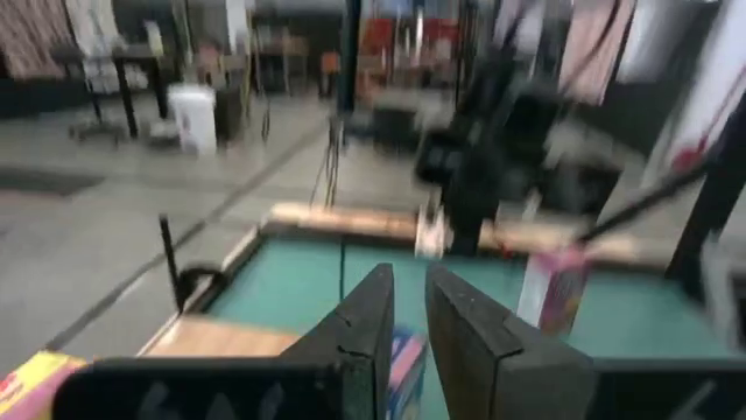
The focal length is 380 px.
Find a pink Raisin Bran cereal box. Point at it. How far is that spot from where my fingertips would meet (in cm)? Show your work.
Where the fingertips would meet: at (411, 279), depth: about 11.0 cm
Pink Raisin Bran cereal box: at (555, 279), depth: about 46.1 cm
Ahead = object depth - fingertip depth = 46.1 - 11.0 = 35.1 cm
Right of the fingertips: about 21.0 cm
Down from the fingertips: about 6.1 cm
Total distance = sqrt(ahead^2 + right^2 + down^2) = sqrt(35.1^2 + 21.0^2 + 6.1^2) = 41.4 cm
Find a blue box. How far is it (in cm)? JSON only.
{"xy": [410, 342], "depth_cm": 32.3}
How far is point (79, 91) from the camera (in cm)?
472.5
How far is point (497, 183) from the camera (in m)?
0.328
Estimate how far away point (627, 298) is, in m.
0.597
